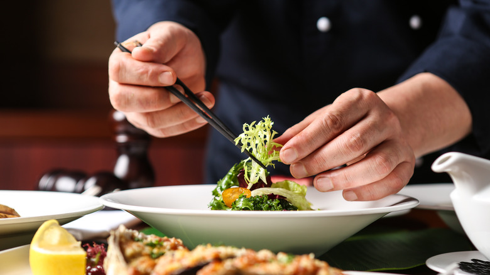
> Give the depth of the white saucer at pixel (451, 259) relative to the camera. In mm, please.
Roughly 525 mm.
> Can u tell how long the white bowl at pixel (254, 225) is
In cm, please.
Around 24.5 cm, longest side.
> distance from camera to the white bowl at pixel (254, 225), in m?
Looks like 0.507 m.
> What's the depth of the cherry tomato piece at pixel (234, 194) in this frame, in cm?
It's roughly 61.9 cm from the lens.
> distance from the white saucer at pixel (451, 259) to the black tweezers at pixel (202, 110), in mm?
Around 284 mm, point to point.
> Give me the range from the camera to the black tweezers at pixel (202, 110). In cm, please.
Roughly 67.9 cm.
